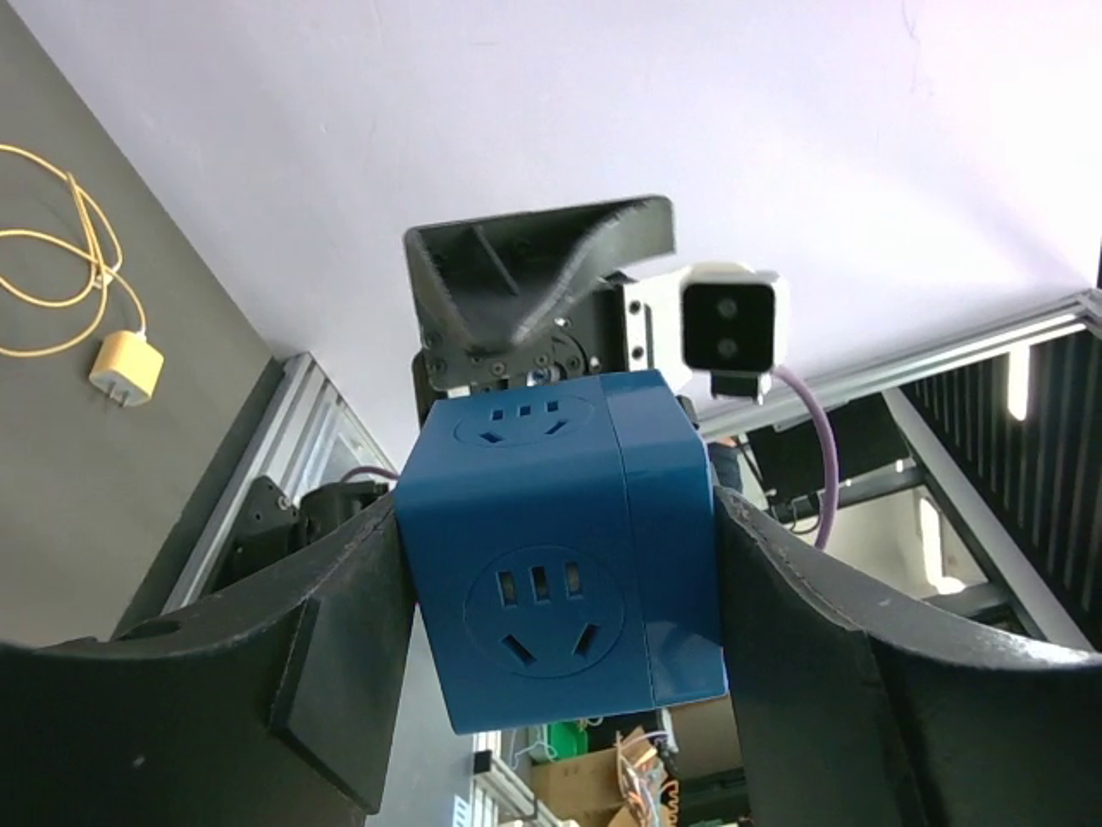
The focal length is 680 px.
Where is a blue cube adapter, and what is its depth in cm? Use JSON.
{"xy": [557, 521], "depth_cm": 12.6}
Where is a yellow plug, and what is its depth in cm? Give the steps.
Pixel: (128, 362)
Opposite edges: (114, 400), (141, 335)
Apparent span = √((141 - 114)² + (400 - 335)²) = 70 px
True span ≈ 5.6 cm
Depth = focal length · true span / apparent span = 680 · 5.6 / 70 = 54.4 cm
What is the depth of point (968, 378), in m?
4.113
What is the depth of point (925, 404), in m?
4.692
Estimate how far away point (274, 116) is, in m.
0.660
